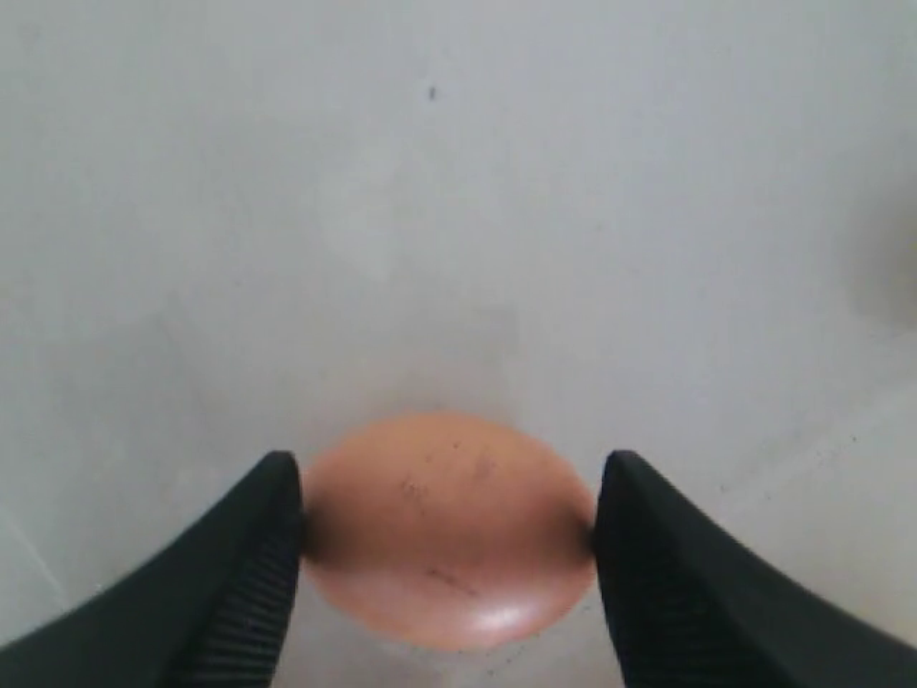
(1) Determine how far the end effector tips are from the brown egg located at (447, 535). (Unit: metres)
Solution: 0.011 metres
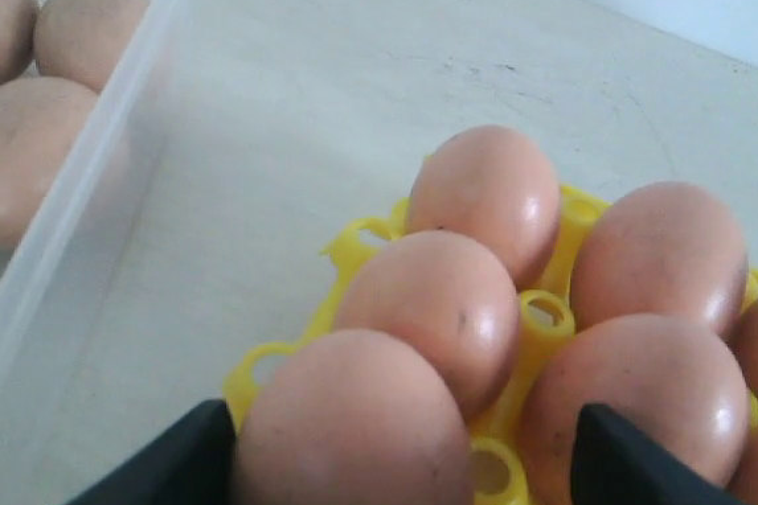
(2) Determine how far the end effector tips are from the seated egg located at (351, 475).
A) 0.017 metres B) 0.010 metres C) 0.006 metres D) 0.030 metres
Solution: D
